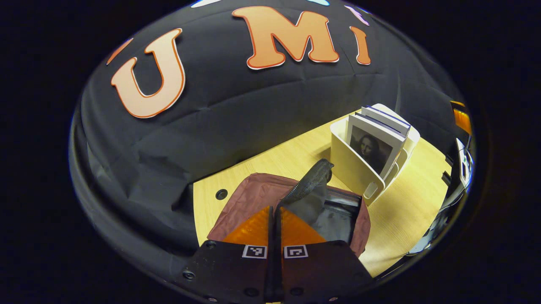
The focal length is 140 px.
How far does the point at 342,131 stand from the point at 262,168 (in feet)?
1.141

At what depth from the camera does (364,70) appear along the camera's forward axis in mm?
408

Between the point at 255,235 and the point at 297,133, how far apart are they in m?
0.566

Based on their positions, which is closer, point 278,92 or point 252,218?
point 252,218

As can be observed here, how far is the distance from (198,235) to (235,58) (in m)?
0.672

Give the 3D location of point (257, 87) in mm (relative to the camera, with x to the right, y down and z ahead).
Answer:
(-37, -241, 371)

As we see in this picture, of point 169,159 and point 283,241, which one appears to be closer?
point 283,241

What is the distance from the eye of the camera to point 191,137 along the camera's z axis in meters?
0.400

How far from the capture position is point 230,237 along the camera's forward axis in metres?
0.082

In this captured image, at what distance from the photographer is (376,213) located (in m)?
0.277

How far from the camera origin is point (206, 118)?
0.380 metres

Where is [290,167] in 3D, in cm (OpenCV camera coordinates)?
(8.5, 5.6, 52.1)

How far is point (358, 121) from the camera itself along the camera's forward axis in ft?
0.927

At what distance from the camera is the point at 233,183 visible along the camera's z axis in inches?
20.80

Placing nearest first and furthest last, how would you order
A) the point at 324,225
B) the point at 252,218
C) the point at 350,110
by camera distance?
the point at 252,218, the point at 324,225, the point at 350,110

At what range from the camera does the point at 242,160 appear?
1.919 feet

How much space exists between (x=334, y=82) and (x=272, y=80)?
0.272 m

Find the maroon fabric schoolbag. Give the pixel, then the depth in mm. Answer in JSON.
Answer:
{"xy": [253, 196], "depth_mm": 359}
